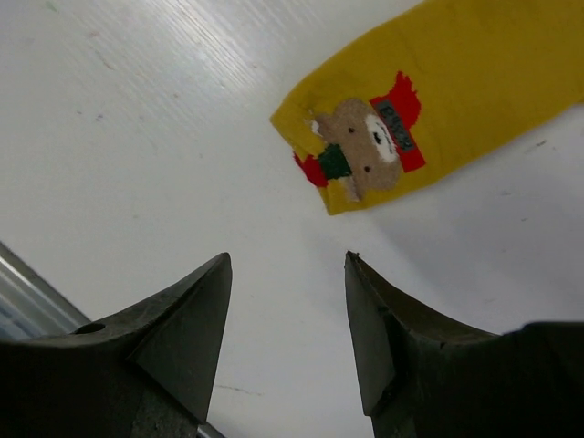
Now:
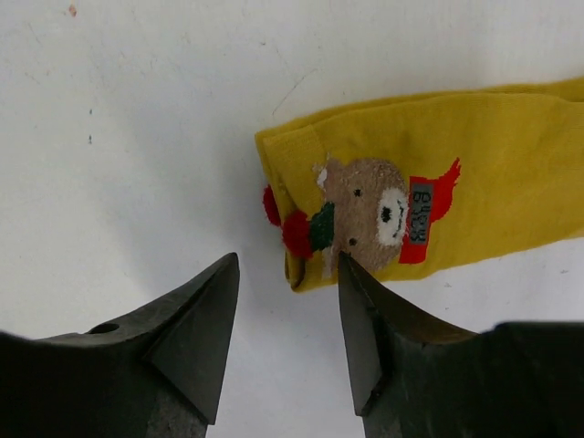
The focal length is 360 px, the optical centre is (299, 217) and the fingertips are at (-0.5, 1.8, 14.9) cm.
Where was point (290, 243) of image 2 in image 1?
[311, 178]
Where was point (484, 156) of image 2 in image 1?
[426, 60]
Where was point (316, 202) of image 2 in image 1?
[316, 145]
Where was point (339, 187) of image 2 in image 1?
[336, 131]
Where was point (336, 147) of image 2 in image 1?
[311, 104]
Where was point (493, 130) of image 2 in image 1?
[419, 38]
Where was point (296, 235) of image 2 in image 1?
[313, 172]
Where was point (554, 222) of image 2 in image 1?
[559, 84]
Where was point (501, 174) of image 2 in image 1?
[456, 67]
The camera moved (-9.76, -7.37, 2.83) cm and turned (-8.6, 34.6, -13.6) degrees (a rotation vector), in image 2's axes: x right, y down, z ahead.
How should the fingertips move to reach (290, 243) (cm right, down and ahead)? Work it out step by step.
Match in image 1: (311, 178)
Lens distortion: small
With the camera's turn undone = (311, 178) rotated by (8.6, -34.6, 13.6) degrees = (86, 83)
Disparity in x = 86 - 290 = -204 px
Pixels from centre = 86 - 299 = -213 px
Depth = (focal length * move right - pixels from centre * move ahead) / disparity = (360 * (-9.76) - (-213) * 2.83) / (-204) = (-3513.6 - (-602.79)) / (-204) = -2910.81 / (-204) = 14.3 cm
Right of the camera = (x - centre x) * depth / focal length = (290 - 299) * 14.3 / 360 = -0.4 cm
Down from the camera = (y - centre y) * depth / focal length = (243 - 217) * 14.3 / 360 = 1.0 cm
Offset = (right, down, depth) - fingertips = (-0.4, 1.0, 14.3) - (-0.5, 1.8, 14.9) = (0.1, -0.8, -0.6) cm
Would the fingertips close on that exact spot? yes
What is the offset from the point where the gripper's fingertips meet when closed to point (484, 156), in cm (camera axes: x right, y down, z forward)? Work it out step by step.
Match in image 1: (426, 60)
Lens distortion: small
With the camera's turn undone = (426, 60) rotated by (8.6, -34.6, 13.6) degrees = (245, 11)
Disparity in x = 245 - 484 = -239 px
Pixels from centre = 245 - 299 = -54 px
Depth = (focal length * move right - pixels from centre * move ahead) / disparity = (360 * (-9.76) - (-54) * 2.83) / (-239) = (-3513.6 - (-152.82)) / (-239) = -3360.78 / (-239) = 14.1 cm
Right of the camera = (x - centre x) * depth / focal length = (484 - 299) * 14.1 / 360 = 7.2 cm
Down from the camera = (y - centre y) * depth / focal length = (156 - 217) * 14.1 / 360 = -2.4 cm
Offset = (right, down, depth) - fingertips = (7.2, -2.4, 14.1) - (-0.5, 1.8, 14.9) = (7.7, -4.2, -0.8) cm
Would the fingertips close on that exact spot? no
